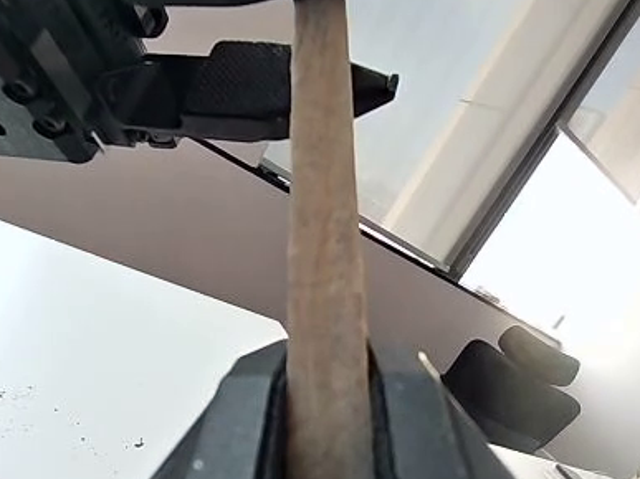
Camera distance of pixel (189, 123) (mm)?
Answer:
Around 171mm
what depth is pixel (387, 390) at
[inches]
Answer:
Around 2.8in
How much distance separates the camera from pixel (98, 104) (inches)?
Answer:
Around 6.3in
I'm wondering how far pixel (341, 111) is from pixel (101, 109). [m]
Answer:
Around 0.091m
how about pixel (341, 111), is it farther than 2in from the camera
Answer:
Yep
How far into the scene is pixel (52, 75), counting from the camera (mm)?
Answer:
Around 146mm
